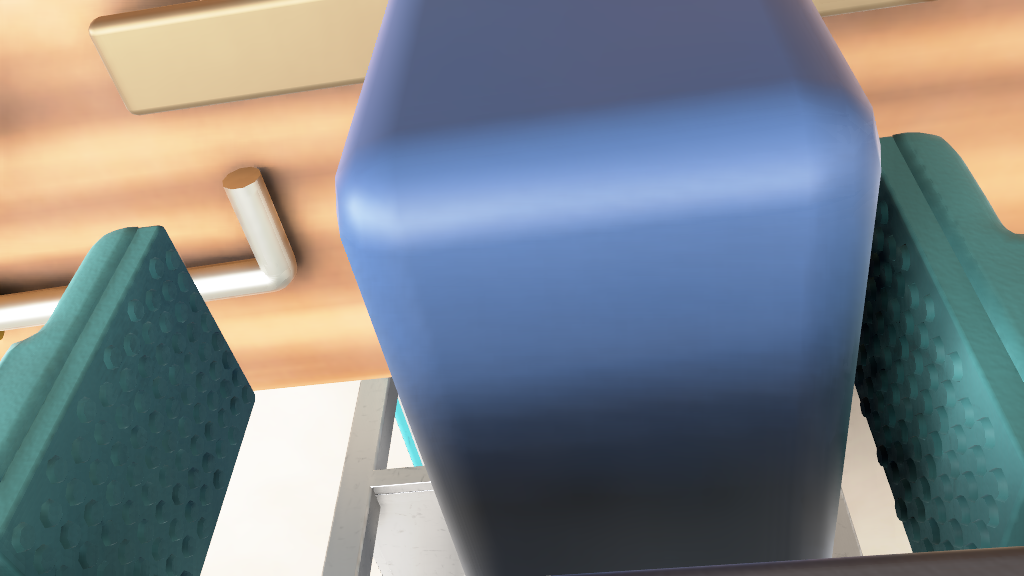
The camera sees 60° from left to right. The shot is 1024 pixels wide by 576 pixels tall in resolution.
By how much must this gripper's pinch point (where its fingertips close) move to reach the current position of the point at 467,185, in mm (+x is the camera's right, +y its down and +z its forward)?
(-5, -8, -56)

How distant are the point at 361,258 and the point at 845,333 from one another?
46 millimetres

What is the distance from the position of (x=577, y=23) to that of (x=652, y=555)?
63mm

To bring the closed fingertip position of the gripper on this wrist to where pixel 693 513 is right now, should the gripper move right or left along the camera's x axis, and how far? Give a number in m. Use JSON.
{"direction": "right", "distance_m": 0.020}

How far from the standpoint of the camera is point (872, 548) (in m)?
1.73

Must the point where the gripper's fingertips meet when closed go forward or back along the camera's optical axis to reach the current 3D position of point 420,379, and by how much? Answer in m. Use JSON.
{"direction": "back", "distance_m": 0.043}

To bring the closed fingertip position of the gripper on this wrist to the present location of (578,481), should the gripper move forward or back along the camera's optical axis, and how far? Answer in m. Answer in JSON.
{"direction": "back", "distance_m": 0.033}

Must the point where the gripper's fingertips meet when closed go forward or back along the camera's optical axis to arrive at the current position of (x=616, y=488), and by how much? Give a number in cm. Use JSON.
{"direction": "back", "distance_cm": 3.3}

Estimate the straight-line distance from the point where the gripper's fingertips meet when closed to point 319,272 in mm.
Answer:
182

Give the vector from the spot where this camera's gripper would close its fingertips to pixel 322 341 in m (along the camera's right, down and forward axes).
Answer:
(-0.070, 0.020, 0.192)

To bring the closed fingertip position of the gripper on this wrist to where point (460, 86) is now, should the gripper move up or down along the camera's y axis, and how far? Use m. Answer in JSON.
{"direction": "up", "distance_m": 0.018}

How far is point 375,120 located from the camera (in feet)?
0.27

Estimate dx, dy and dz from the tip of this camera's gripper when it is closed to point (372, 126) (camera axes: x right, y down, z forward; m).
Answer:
(-0.014, -0.014, -0.050)

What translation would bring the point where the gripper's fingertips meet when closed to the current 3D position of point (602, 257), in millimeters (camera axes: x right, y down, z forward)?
(7, -2, -54)

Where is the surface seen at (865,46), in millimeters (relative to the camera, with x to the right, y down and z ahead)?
(97, -66, 243)

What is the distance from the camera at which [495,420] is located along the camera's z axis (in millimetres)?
92

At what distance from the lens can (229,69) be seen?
9.31 inches

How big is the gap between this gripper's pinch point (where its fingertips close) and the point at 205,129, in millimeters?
169

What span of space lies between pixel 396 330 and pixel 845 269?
4.2cm

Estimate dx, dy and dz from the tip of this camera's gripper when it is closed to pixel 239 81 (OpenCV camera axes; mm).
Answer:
(-74, -55, 107)
